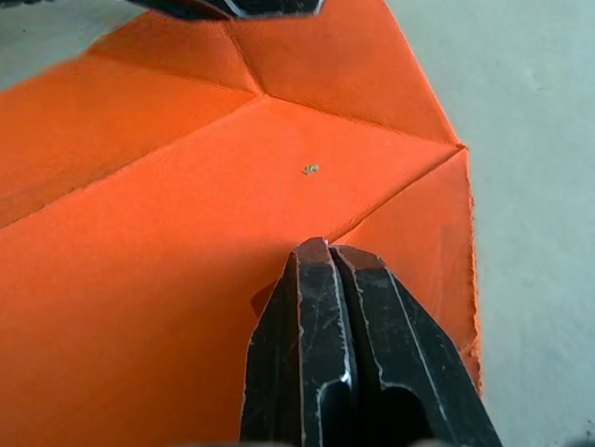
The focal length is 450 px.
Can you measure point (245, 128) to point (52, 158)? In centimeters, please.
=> 5.0 cm.
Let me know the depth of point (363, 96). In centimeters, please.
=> 13.1 cm.
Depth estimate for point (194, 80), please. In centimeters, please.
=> 13.5 cm.
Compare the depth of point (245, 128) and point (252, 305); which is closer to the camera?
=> Point (252, 305).
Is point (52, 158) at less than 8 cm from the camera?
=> No.
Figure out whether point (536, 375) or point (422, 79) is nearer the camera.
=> Point (536, 375).
